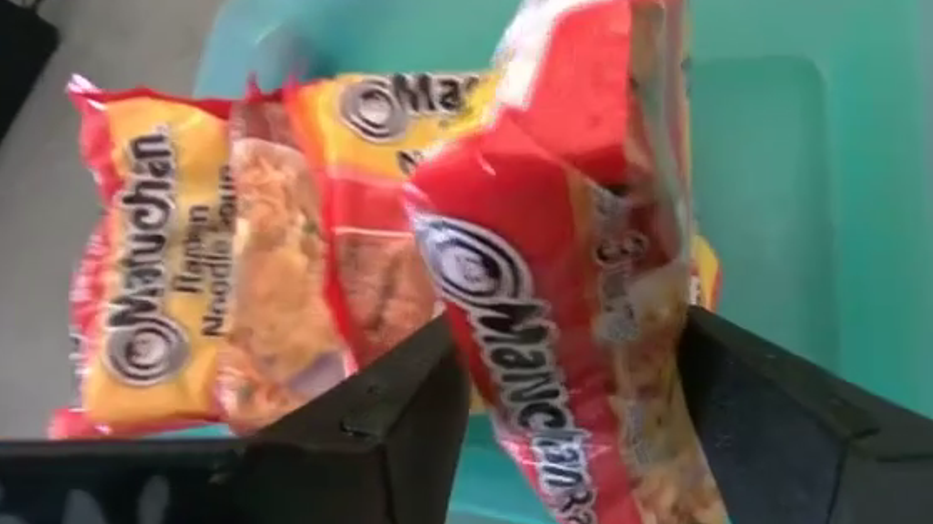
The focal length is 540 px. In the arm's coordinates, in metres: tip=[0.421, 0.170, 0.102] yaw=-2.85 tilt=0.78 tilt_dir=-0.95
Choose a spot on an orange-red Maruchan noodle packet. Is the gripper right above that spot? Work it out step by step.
Orange-red Maruchan noodle packet: at (549, 214)
Where the gripper would land: (576, 328)
Offset right in the picture ≈ 0.009 m (measured parallel to the ground, though from here the point appears left of the landing spot)
Offset up in the picture ≈ 0.005 m
Picture right, in the arm's axes = (cos(yaw), sin(yaw)) = (cos(-2.85), sin(-2.85)) = (-0.958, -0.287)
Picture up, in the arm's axes = (-sin(yaw), cos(yaw)) = (0.287, -0.958)
Move = offset right × picture right + offset up × picture up = 0.009 × (-0.958, -0.287) + 0.005 × (0.287, -0.958) = (-0.007, -0.007) m
Goal = tip + move = (0.421, 0.170) + (-0.007, -0.007) = (0.414, 0.163) m
Distance to move = √((-0.007)² + (-0.007)²) = 0.010 m
Lined up (within 0.02 m)? 0.010 < 0.02, so yes
